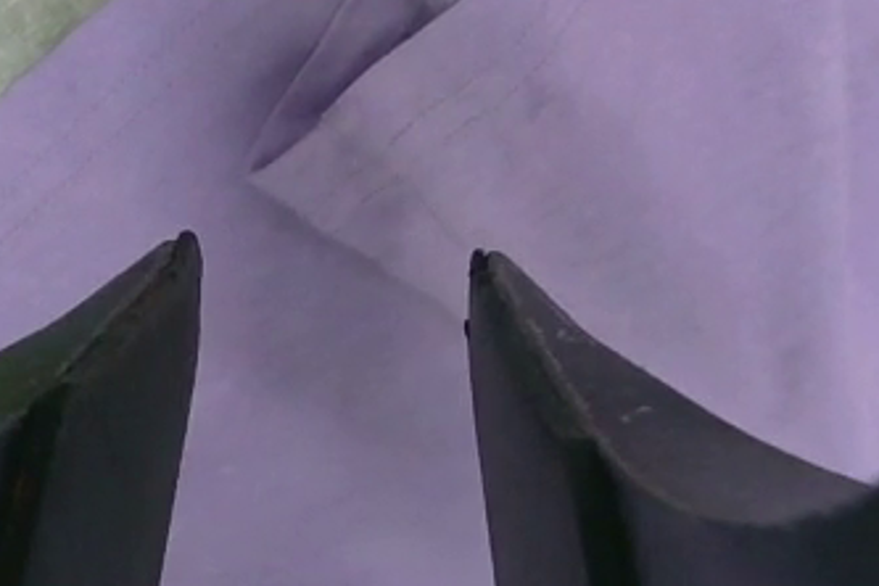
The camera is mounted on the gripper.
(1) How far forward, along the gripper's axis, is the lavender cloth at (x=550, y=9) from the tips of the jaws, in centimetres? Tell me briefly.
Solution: Approximately 7 centimeters.
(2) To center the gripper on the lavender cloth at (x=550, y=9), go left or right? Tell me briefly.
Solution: Going by the photo, right.
